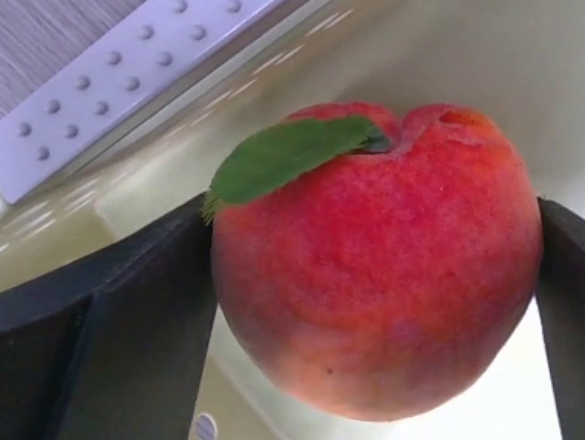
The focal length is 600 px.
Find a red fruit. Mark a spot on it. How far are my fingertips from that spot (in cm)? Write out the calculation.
Where the fingertips would meet: pixel (375, 209), depth ~ 14.9 cm
Red fruit: pixel (375, 279), depth ~ 10.5 cm
Forward = object depth - fingertip depth = 10.5 - 14.9 = -4.4 cm
Right of the fingertips ~ 0.1 cm
Down from the fingertips ~ 0.7 cm
Total distance = sqrt(forward**2 + right**2 + down**2) = sqrt((-4.4)**2 + 0.1**2 + 0.7**2) = 4.5 cm
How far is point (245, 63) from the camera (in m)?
0.116
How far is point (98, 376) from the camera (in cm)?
8.2
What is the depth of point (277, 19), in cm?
9.2
